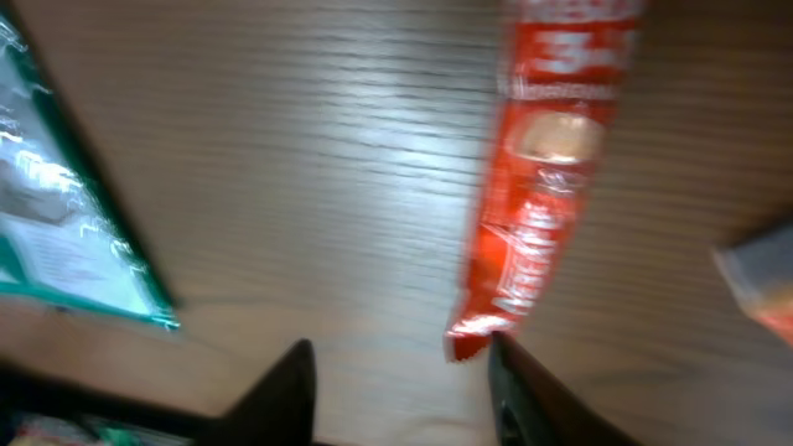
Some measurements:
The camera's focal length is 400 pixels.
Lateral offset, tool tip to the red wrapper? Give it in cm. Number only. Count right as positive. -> +3.7
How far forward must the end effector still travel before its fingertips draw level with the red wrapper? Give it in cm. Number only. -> 1.8
